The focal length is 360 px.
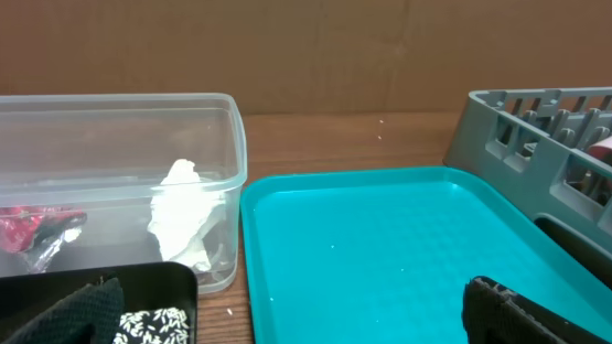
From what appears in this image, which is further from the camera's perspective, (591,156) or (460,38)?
(460,38)

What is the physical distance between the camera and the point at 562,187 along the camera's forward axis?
0.366m

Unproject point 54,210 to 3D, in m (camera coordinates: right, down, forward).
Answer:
(-0.165, 0.025, 0.228)

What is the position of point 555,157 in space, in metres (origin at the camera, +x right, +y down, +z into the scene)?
(0.251, -0.015, 0.366)

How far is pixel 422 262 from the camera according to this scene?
1.123ft

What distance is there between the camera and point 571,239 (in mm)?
355

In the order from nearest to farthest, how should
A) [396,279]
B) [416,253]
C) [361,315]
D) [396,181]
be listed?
[361,315], [396,279], [416,253], [396,181]

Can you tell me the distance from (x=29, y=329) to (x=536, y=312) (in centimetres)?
9.6

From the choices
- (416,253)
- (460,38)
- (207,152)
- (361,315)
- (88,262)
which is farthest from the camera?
(460,38)

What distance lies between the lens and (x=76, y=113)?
362mm

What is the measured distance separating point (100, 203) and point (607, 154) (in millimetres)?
452

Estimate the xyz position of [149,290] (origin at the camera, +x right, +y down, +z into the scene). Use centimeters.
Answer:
(-11.7, 8.8, 26.3)

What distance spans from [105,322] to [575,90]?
0.640m

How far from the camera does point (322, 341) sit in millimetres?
266

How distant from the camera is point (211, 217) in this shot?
26.0 centimetres

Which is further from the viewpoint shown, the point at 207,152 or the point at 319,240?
the point at 207,152

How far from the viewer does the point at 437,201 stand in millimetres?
432

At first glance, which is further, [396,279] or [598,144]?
[598,144]

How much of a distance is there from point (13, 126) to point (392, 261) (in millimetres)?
402

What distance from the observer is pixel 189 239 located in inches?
10.44

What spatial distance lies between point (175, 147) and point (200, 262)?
173mm

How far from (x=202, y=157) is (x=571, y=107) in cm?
54.8

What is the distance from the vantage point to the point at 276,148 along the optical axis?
0.518 metres
